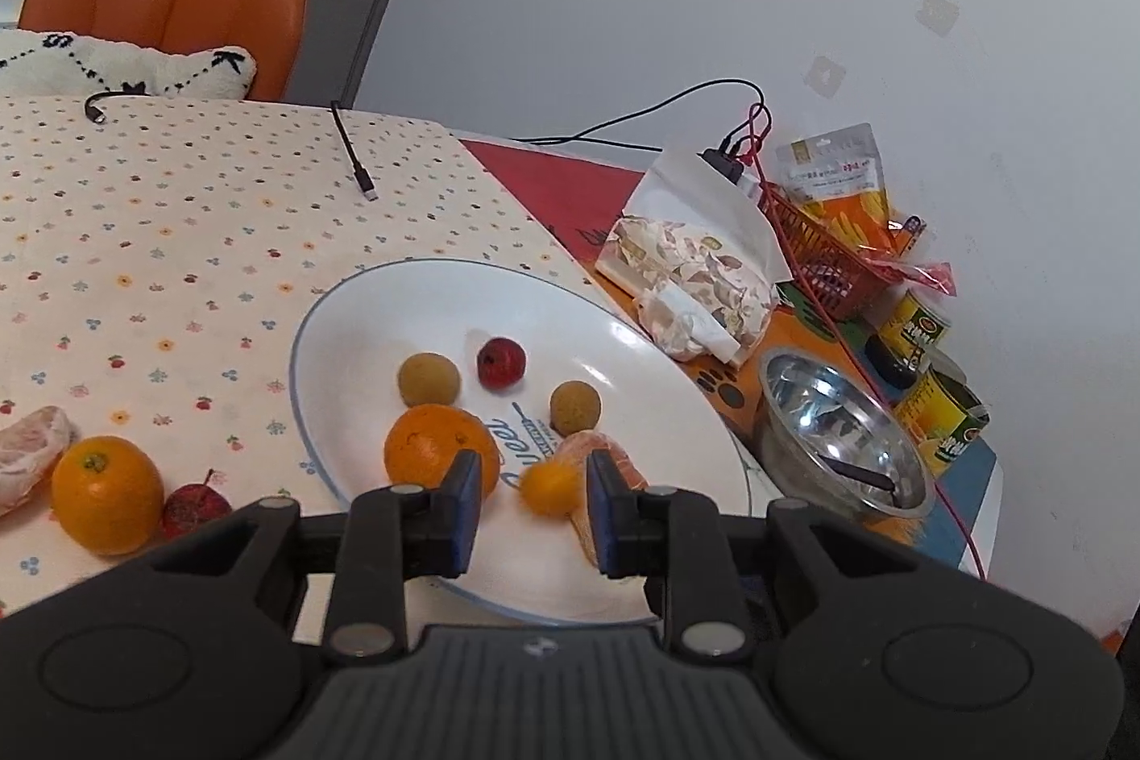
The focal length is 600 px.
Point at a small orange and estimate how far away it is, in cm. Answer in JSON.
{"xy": [546, 487], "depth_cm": 23.8}
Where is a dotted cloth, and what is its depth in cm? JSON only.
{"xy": [130, 272], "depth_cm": 25.2}
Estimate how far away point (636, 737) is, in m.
0.045
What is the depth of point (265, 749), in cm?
4.1
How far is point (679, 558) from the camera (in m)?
0.081
